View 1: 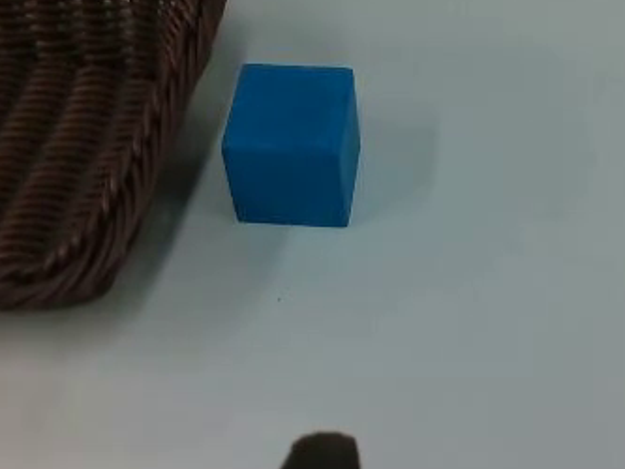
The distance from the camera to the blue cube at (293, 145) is 0.46 m.
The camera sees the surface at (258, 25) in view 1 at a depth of 0.58 m.
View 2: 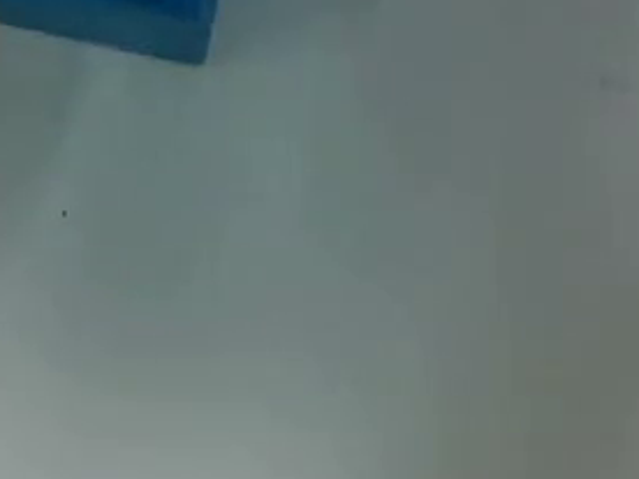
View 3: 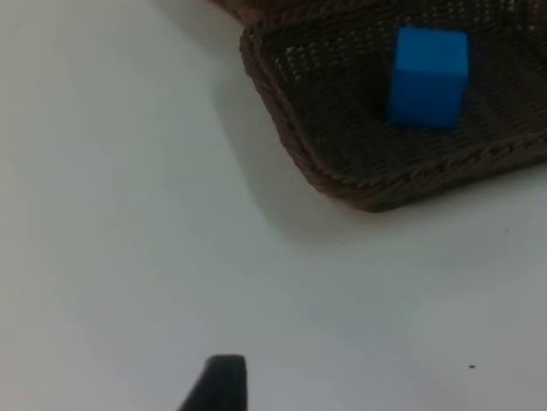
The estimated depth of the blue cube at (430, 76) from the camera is 0.50 m.
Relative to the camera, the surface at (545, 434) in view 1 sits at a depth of 0.42 m.
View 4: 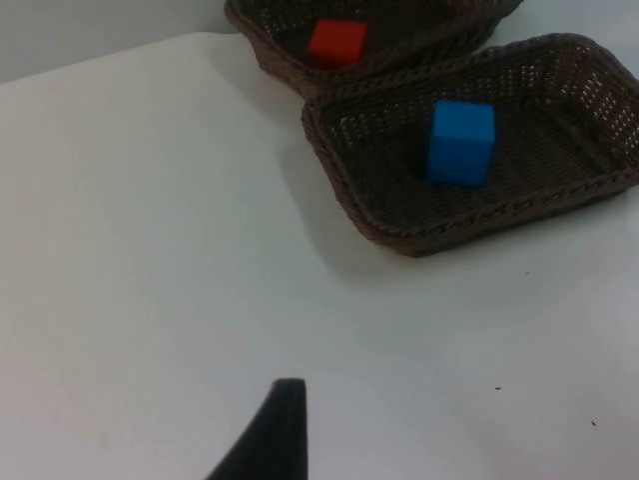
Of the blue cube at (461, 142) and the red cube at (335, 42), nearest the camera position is the blue cube.
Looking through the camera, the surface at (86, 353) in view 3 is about 0.44 m away.
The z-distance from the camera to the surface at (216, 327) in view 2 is 0.32 m.
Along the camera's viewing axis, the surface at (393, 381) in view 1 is 0.45 m out.
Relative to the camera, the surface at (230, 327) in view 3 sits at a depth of 0.45 m.
